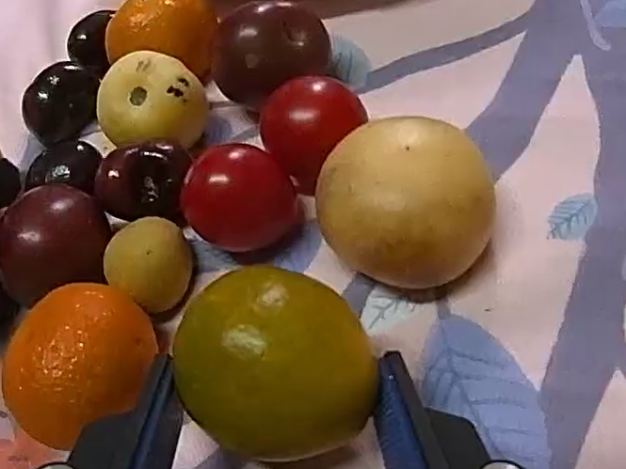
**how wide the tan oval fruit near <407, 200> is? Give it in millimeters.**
44 millimetres

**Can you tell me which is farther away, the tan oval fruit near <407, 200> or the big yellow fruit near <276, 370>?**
The tan oval fruit

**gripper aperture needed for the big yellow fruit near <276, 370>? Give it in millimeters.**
38 millimetres

